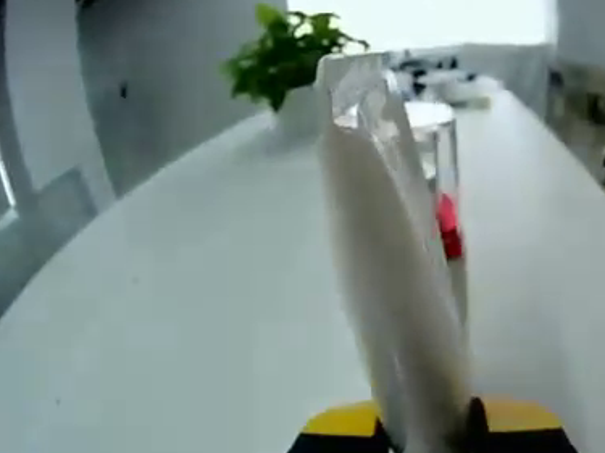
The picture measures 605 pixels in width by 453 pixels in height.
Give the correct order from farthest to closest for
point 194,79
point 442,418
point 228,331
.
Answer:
point 194,79 → point 228,331 → point 442,418

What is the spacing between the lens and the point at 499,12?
1541 millimetres

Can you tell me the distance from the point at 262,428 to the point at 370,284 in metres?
0.188

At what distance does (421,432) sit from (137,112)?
124.48 inches

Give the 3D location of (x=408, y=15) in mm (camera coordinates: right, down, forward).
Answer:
(540, -1319, 1757)

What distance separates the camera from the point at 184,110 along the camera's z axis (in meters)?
2.528

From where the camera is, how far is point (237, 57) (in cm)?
84.9

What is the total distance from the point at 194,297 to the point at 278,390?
0.584 feet

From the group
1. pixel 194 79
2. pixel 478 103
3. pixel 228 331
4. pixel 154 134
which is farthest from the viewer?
pixel 154 134

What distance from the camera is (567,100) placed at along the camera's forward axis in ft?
4.756

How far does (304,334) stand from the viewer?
0.271 meters

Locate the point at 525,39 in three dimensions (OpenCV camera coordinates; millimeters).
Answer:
(1249, -1222, 1562)

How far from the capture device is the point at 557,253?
0.816 feet

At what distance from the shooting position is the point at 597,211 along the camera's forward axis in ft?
0.914

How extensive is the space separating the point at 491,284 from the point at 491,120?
57.4 centimetres

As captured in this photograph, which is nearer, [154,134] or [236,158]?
[236,158]

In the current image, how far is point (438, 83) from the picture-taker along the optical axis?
0.880 meters

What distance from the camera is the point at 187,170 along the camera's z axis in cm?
95.0

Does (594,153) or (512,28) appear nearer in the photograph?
(594,153)

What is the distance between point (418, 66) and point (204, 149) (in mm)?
882

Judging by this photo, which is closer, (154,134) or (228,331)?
(228,331)

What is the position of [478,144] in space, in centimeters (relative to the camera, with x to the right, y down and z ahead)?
(30.2, -15.3, 53.9)

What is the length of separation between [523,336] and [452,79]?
899 millimetres
